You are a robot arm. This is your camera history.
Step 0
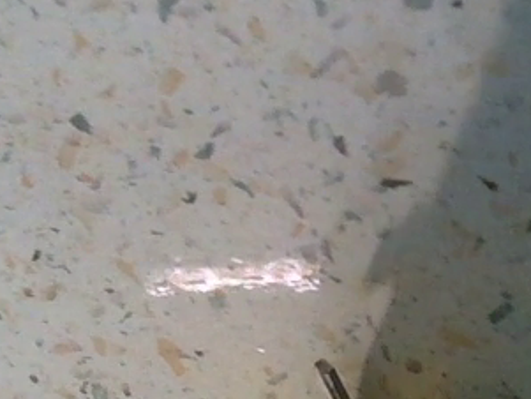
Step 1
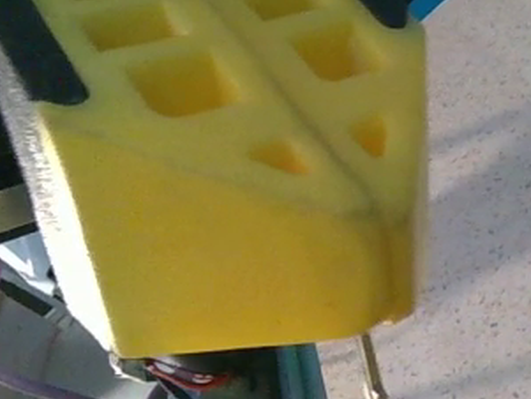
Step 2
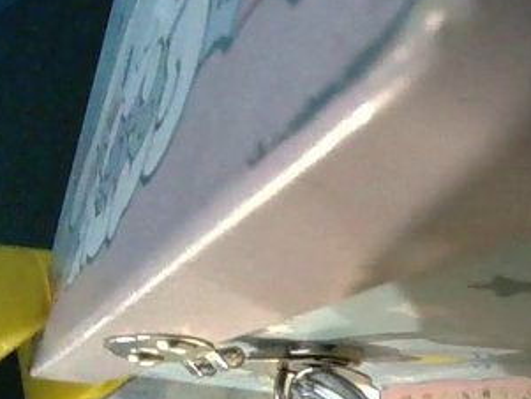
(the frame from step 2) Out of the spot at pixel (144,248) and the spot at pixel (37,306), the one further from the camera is the spot at pixel (37,306).
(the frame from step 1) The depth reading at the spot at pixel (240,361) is 510 mm.
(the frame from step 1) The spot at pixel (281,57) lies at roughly 84 mm from the camera.
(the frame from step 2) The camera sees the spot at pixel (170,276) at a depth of 65 mm.
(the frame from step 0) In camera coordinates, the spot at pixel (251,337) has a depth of 95 mm.
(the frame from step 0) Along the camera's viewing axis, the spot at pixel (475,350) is 83 mm out.
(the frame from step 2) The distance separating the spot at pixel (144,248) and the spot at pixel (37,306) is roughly 80 mm.
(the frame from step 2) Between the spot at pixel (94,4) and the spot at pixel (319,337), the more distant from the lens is the spot at pixel (94,4).
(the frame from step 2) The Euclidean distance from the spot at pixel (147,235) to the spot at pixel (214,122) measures 18 mm.
